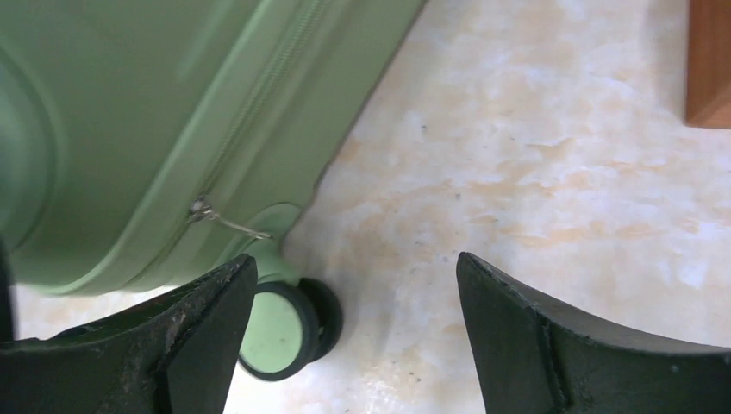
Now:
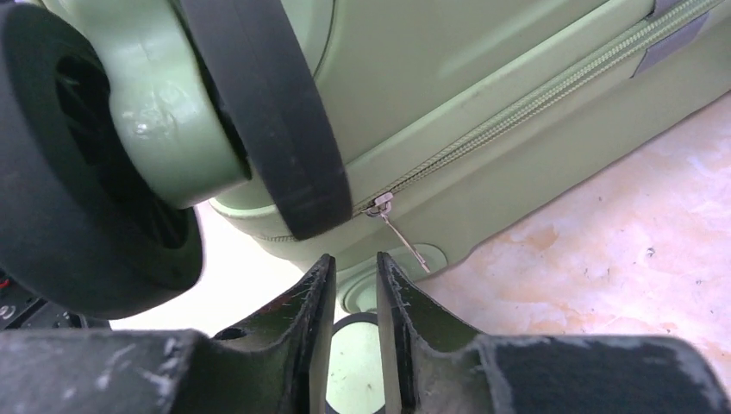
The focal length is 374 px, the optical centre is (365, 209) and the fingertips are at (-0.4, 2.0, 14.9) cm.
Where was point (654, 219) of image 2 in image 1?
[420, 100]
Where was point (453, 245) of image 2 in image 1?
[294, 192]
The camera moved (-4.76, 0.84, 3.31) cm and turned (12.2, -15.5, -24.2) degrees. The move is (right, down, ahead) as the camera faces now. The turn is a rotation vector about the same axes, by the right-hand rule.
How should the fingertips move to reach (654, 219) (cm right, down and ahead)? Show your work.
Match in image 1: (420, 100)
Lens distortion: small
With the camera's turn undone = (420, 100) rotated by (-12.2, 15.5, 24.2) degrees = (551, 230)
Shift in x = 551 - 654 = -103 px
Pixels from centre = 551 - 365 = 186 px
Depth = (focal length * move right - pixels from centre * move ahead) / shift = (374 * (-4.76) - 186 * 3.31) / (-103) = (-1780.24 - 615.66) / (-103) = -2395.9 / (-103) = 23.3 cm
Right of the camera ~ 18.3 cm
Down from the camera ~ 0.6 cm
From the fingertips = (right, down, depth) - fingertips = (18.3, 0.6, 23.3) - (-0.4, 2.0, 14.9) = (18.7, -1.4, 8.4) cm
Between the fingers? no
